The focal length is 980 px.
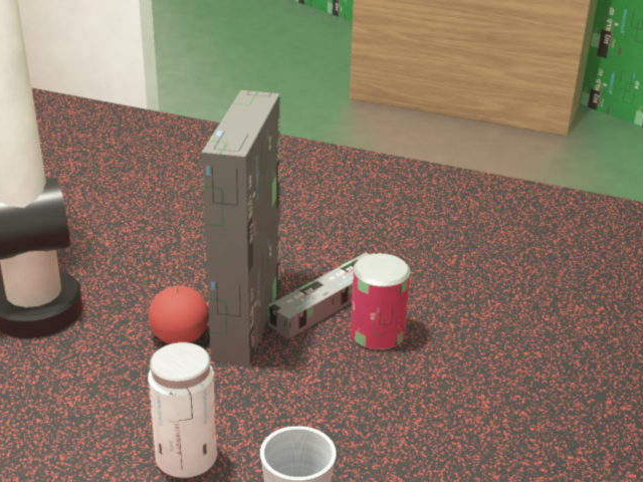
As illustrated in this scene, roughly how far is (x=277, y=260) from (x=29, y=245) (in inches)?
13.35

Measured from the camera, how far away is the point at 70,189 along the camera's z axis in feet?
5.438

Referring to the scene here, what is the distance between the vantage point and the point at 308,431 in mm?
1007

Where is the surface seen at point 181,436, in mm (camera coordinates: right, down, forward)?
(-152, 211, 1057)

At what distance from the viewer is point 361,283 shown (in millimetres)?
1257

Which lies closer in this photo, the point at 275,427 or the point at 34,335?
the point at 275,427

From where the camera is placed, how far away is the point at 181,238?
60.27 inches

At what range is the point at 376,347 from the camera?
4.253 feet

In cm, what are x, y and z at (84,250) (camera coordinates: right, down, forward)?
(-36.3, 1.5, 149.4)

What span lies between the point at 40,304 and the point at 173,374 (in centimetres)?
36.5

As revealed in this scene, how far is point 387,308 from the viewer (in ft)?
4.145

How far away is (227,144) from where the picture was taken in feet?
3.712

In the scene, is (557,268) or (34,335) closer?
(34,335)

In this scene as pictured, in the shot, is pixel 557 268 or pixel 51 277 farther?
pixel 557 268

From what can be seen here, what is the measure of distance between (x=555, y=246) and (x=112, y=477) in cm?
78.9

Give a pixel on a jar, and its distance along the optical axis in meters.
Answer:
[183,410], 1.038 meters

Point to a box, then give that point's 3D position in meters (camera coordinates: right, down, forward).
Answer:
(242,224), at (-0.093, -0.020, 1.154)

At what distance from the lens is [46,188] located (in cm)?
125.5

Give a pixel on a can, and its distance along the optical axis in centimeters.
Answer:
(380, 301), 125.7 centimeters

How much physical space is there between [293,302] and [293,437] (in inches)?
13.39
